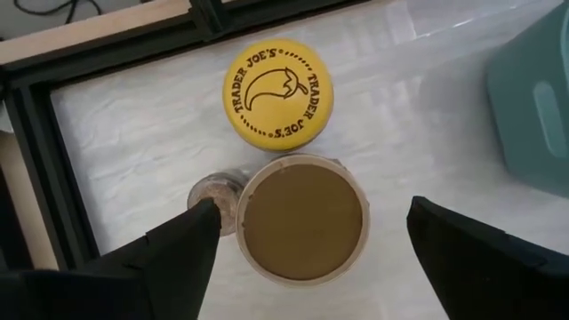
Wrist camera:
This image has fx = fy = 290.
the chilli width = 48 millimetres
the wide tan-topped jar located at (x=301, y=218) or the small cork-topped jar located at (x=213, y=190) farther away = the small cork-topped jar
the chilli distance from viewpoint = 123 millimetres
